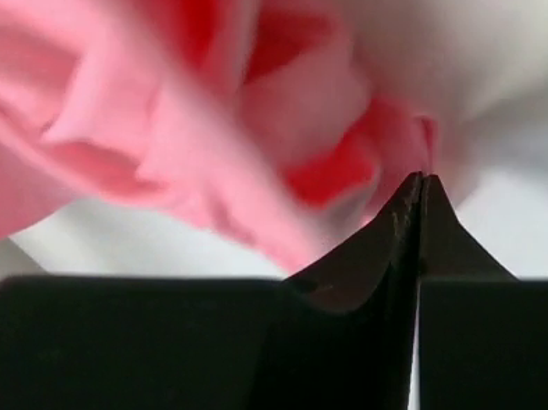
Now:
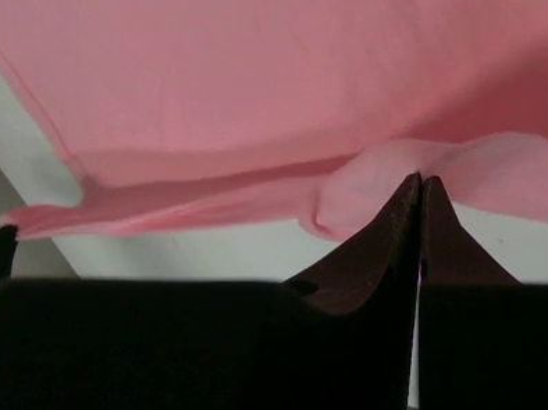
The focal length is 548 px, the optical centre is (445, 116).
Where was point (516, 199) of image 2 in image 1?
hidden
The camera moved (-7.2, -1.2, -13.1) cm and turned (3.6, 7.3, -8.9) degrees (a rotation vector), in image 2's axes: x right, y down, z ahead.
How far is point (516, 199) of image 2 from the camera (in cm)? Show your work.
Same point in image 1: hidden, so can't triangulate
Depth by eye ≈ 29.9 cm
